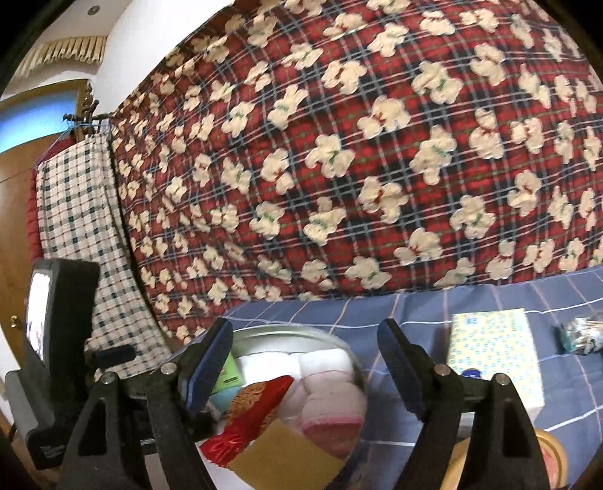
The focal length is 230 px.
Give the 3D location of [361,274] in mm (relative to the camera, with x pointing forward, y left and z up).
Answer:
(396, -100, -26)

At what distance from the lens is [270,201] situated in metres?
0.403

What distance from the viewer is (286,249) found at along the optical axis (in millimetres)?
434

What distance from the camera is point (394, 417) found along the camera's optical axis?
0.558 feet

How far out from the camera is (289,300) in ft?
1.658

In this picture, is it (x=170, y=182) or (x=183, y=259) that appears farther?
(x=183, y=259)

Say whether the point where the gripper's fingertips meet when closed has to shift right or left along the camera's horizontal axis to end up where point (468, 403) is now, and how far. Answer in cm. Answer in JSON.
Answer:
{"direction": "right", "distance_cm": 5.7}

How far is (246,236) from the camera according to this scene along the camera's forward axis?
17.93 inches

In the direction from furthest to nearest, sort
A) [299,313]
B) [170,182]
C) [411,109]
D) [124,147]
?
[124,147] → [170,182] → [299,313] → [411,109]

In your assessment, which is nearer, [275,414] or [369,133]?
[275,414]

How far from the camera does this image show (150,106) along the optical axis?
0.466 metres

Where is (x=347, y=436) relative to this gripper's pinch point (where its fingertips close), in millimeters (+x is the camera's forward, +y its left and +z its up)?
(-6, -28, -84)

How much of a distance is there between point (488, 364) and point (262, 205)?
408 millimetres

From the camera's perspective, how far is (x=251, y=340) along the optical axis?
301 mm

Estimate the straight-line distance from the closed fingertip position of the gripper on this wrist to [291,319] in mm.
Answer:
302

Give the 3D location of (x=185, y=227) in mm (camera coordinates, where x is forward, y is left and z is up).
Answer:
(578, 329, 90)

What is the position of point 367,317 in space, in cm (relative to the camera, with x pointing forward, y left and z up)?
(35.6, -10.2, -9.2)

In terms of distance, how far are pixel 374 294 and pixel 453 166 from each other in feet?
0.856

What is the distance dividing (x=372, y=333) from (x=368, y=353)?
0.144ft

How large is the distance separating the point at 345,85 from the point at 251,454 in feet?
1.436

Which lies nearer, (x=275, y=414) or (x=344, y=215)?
(x=275, y=414)

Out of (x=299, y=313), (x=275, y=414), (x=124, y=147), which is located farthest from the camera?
(x=124, y=147)

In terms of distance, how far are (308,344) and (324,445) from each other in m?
0.147

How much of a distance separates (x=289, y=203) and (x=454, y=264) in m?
0.297

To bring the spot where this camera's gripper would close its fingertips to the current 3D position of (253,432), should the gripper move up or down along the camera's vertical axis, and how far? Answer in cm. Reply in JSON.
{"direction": "down", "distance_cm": 11.7}

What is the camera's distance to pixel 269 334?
0.967 feet

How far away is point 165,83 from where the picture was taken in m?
0.394
